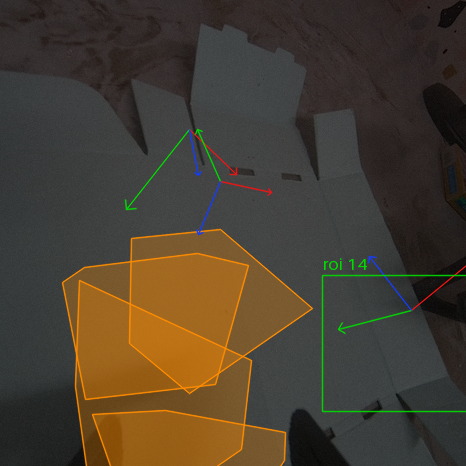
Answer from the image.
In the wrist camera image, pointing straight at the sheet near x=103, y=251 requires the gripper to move up.
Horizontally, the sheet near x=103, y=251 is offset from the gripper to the left.
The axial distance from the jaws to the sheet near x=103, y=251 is six centimetres.
